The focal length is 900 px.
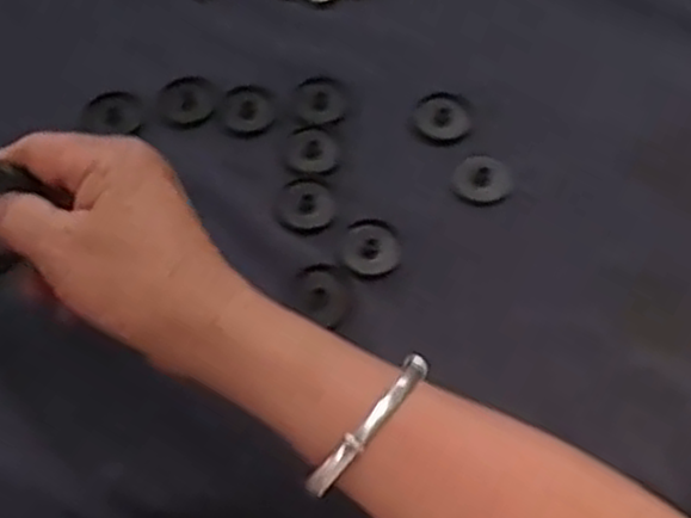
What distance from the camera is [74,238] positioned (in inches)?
12.82

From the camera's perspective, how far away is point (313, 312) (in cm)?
43.6

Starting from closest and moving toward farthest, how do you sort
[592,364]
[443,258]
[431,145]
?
[592,364] → [443,258] → [431,145]

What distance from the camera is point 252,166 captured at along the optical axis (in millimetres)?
494

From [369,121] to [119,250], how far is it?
0.216 meters

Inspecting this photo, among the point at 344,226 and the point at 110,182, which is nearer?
the point at 110,182

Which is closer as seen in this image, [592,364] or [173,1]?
[592,364]

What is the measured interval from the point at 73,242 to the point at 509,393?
0.198 meters

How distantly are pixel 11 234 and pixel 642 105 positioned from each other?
1.124 ft

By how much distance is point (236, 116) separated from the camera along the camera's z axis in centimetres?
51.4

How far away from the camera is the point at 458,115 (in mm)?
508

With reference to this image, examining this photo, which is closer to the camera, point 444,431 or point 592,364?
point 444,431

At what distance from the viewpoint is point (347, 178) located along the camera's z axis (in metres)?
0.486

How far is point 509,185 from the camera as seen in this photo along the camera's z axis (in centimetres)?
48.0

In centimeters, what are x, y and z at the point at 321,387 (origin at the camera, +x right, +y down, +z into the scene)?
(-0.9, 4.9, 34.5)

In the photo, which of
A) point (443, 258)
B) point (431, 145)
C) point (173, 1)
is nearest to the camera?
point (443, 258)

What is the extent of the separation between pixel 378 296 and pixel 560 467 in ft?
0.556

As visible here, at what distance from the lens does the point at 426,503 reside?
0.296 m

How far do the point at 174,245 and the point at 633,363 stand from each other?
0.220m

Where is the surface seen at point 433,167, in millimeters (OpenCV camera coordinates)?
(48, -50, 490)

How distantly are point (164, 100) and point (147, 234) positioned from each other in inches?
8.25

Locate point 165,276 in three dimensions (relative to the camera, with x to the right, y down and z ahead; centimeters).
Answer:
(-6.5, 0.6, 32.7)

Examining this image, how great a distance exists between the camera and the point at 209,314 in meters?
0.330
